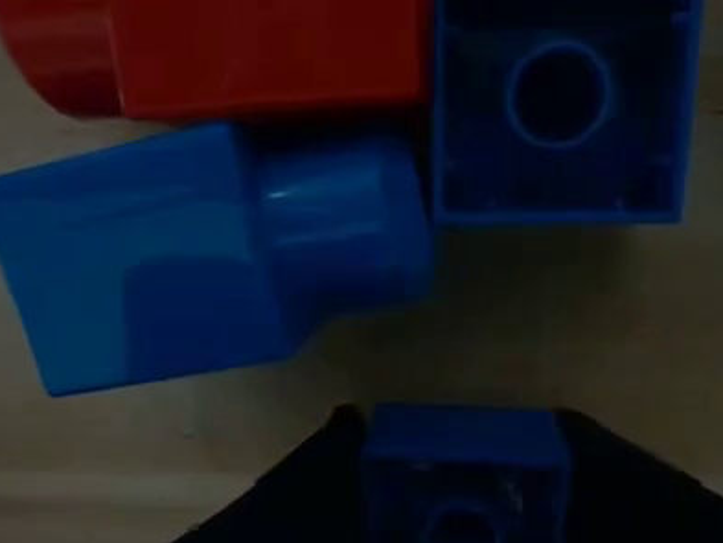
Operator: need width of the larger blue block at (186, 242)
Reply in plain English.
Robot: Side to side, the width of the larger blue block at (186, 242) is about 2.9 centimeters.
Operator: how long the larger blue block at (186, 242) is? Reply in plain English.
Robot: The span of the larger blue block at (186, 242) along its longest direction is 5.4 centimeters.
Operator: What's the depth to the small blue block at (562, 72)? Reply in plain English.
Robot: The small blue block at (562, 72) has a depth from the camera of 7.3 centimeters.
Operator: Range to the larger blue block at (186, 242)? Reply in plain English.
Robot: The depth at the larger blue block at (186, 242) is 7.2 centimeters.
